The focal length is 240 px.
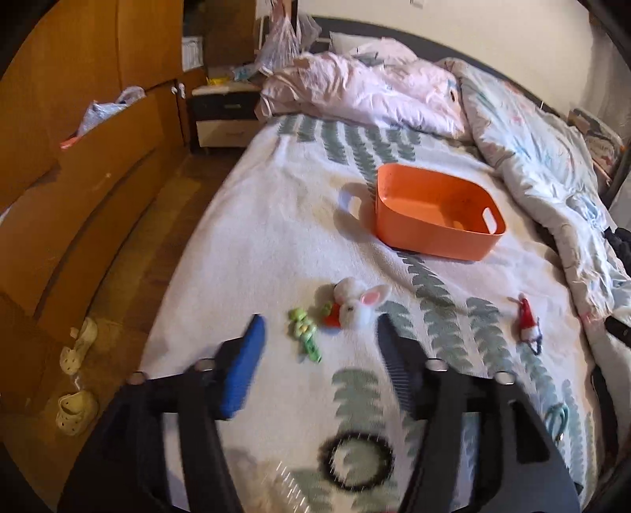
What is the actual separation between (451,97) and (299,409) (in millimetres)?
1031

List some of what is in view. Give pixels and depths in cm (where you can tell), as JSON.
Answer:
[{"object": "red Santa-hat clip", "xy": [527, 322]}, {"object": "white bedspread", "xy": [256, 253], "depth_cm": 29.2}, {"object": "fluffy white bunny hair clip", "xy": [357, 306], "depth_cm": 21.2}, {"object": "black beaded bracelet", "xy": [357, 460]}, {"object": "small green beaded hair clip", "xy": [306, 336], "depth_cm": 21.5}]

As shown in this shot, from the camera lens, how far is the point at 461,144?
66.2 centimetres

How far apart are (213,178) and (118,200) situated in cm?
58.3

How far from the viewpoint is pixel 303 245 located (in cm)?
30.3

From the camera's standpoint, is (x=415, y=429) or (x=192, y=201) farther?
(x=192, y=201)

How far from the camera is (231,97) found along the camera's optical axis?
39.13 inches

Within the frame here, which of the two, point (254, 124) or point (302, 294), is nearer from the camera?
point (302, 294)

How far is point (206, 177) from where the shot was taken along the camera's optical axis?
1.137m

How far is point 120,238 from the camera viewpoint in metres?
0.682

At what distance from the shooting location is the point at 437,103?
659mm

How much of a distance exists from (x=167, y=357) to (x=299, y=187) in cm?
30.8

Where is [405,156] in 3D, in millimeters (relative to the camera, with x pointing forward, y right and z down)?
(520, 211, -241)

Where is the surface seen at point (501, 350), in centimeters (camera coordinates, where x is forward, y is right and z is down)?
(22.2, 22.8, 11.5)

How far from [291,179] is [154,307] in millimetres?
636

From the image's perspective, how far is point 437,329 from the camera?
0.253m

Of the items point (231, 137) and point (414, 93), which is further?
point (231, 137)

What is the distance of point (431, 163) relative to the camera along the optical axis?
1.719 ft
